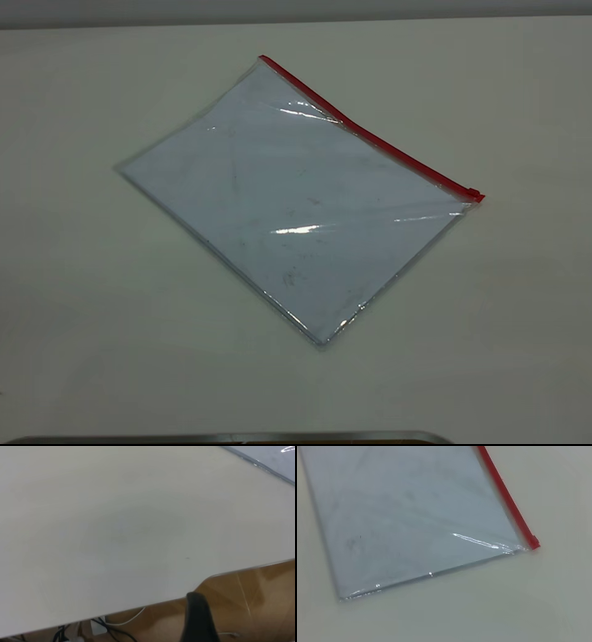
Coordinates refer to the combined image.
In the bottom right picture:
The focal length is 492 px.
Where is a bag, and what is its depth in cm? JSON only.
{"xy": [402, 490], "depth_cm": 61.1}
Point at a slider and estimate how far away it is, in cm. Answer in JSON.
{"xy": [535, 544], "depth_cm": 57.0}
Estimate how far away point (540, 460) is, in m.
0.644
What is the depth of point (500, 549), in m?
0.566
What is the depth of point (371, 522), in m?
0.583
